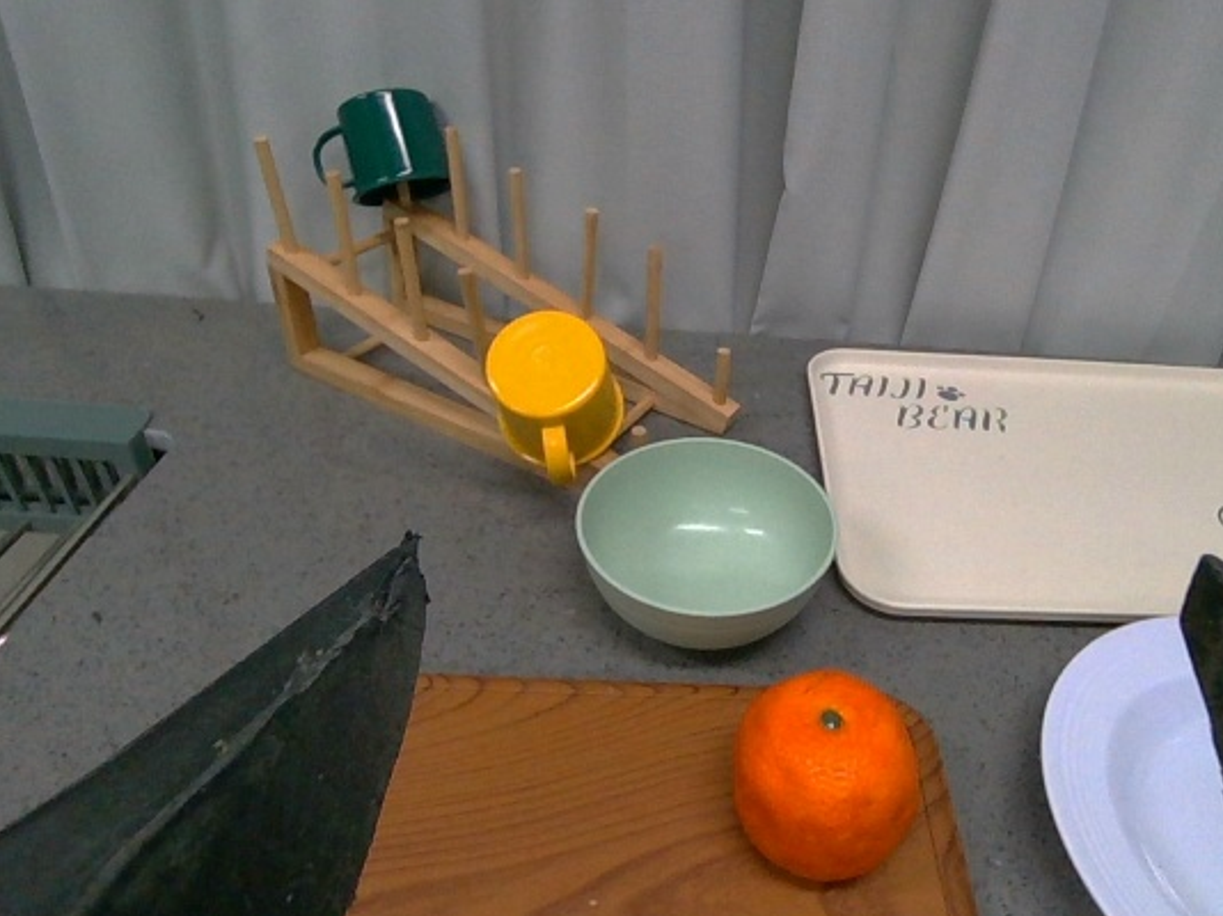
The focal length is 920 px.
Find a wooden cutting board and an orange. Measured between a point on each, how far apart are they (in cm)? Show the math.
Wooden cutting board: pixel (580, 816), depth ≈ 38.4 cm
Orange: pixel (827, 775), depth ≈ 33.6 cm
Offset across the image ≈ 10.5 cm
Depth offset = 38.4 - 33.6 = 4.8 cm
Straight-line distance = sqrt(offset across the image^2 + depth offset^2) = sqrt(10.5^2 + 4.8^2) = 11.5 cm
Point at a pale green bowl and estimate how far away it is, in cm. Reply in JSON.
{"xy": [708, 534], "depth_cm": 53.0}
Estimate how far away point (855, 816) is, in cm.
33.4
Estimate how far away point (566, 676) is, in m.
0.458
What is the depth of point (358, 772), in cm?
8.4
